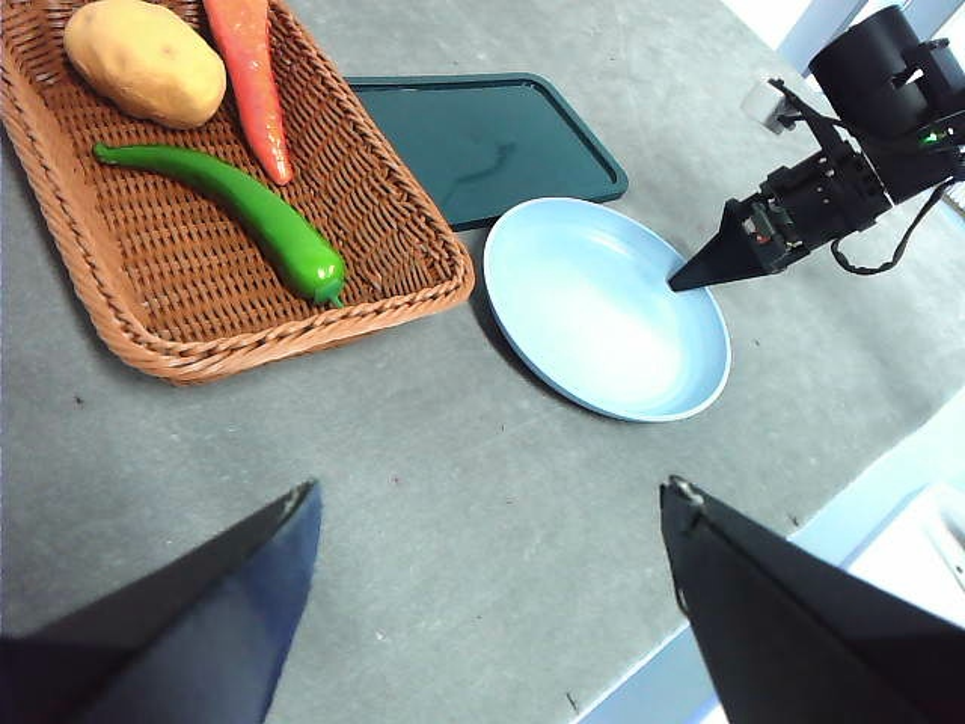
Would a person facing the camera need to reach to their right to get the wicker basket @ (287, 325)?

yes

For the potato @ (143, 61) to be kept by the crop, which half of the frame should be trimmed off, left or right?

right

